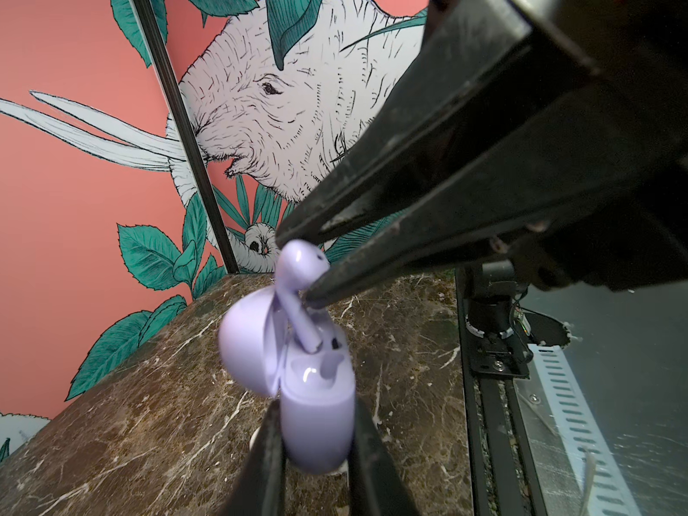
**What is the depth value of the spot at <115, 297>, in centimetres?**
66.7 centimetres

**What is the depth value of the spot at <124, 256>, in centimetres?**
69.6 centimetres

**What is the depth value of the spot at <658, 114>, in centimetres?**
6.0 centimetres

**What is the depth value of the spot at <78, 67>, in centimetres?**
61.6 centimetres

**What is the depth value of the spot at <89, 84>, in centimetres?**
63.9 centimetres

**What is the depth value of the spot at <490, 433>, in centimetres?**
37.0 centimetres

